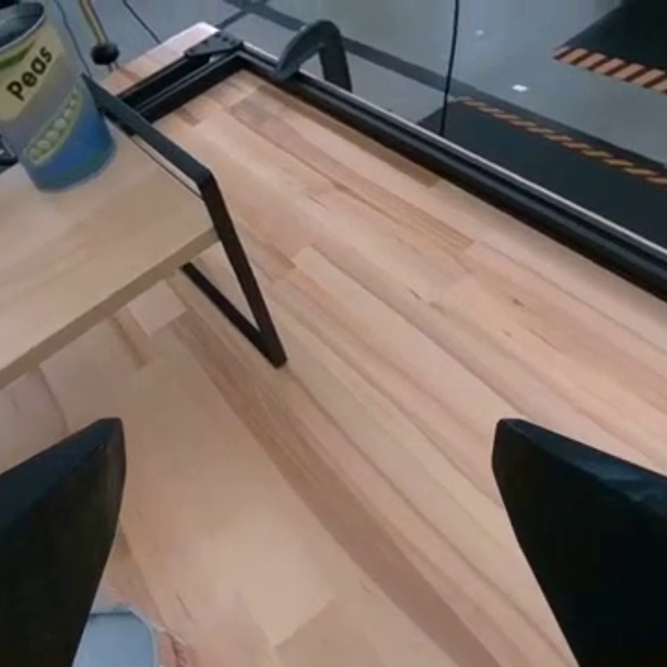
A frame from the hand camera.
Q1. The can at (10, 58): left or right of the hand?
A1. Left

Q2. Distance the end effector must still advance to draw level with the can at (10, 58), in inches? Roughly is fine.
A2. 11 in

